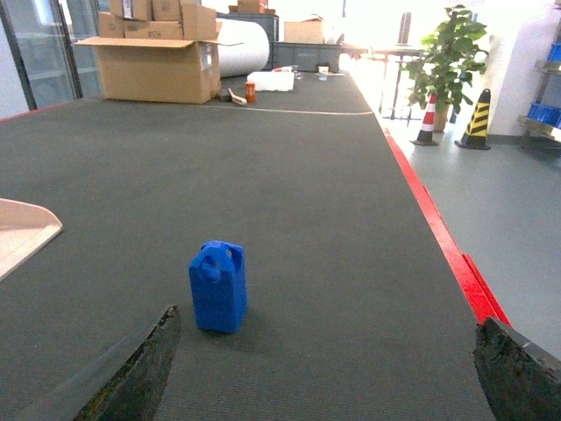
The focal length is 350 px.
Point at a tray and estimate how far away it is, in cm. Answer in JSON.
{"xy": [22, 230], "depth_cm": 53.2}
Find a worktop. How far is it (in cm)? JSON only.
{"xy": [289, 194], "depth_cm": 70.1}
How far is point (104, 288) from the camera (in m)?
0.43
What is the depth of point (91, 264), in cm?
47.2
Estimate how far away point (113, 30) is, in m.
1.45
